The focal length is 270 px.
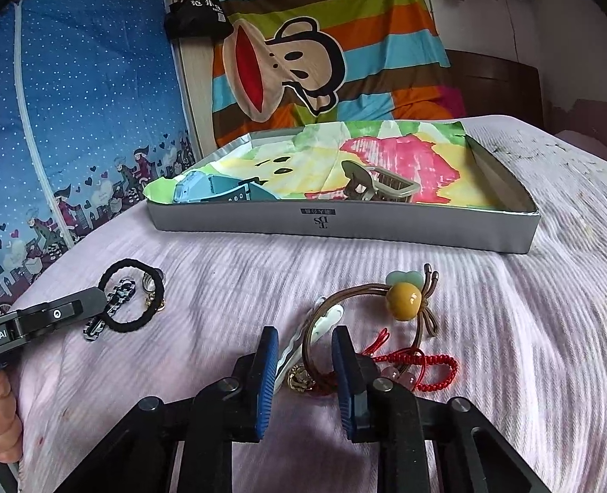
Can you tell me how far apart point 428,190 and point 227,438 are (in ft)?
0.82

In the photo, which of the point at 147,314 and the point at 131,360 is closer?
the point at 131,360

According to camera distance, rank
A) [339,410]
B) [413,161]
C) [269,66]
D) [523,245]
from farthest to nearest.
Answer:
1. [269,66]
2. [413,161]
3. [523,245]
4. [339,410]

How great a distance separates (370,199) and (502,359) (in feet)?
0.43

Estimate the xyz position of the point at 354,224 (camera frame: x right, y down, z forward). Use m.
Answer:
(0.034, -0.015, 0.172)

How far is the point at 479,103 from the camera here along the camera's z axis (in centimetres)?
108.7

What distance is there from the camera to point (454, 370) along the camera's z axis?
3.45 inches

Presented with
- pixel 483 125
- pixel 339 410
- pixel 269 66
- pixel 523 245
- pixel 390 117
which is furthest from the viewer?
pixel 269 66

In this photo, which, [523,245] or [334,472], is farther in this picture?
[523,245]

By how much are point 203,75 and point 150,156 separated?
629 mm

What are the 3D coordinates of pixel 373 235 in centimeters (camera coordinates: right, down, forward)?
(4.6, -0.8, 17.2)

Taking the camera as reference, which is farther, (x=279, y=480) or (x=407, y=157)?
(x=407, y=157)

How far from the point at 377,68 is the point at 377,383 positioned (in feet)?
4.75

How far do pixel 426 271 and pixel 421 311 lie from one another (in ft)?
0.07

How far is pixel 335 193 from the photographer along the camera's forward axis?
0.25 meters

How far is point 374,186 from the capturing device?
17.3 centimetres

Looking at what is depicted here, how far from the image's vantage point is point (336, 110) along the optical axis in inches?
45.86

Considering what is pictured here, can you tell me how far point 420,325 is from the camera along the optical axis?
0.354 ft

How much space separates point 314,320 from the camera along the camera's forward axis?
11.8 cm

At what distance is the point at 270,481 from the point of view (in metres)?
0.07

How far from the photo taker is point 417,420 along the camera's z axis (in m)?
0.06

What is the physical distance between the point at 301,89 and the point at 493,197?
4.108 feet

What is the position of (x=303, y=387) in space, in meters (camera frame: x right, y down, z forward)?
(0.000, 0.062, 0.104)
